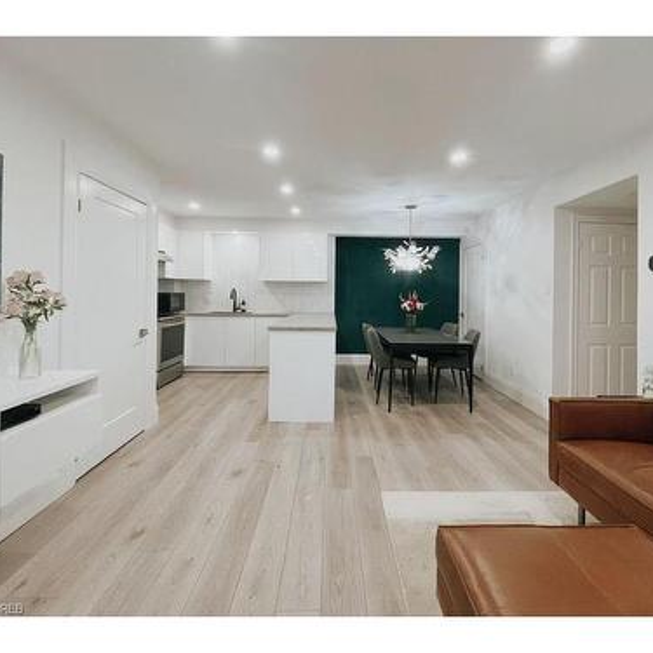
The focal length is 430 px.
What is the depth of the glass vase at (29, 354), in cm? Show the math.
Opposite edges: (28, 331), (30, 377)
Physical size ~ 23.6 cm
Size in the image = sqrt((30 - 28)**2 + (377 - 331)**2) = 46 px
Distance = focal length * physical size / size in the image = 430 * 23.6 / 46 = 220.6 cm
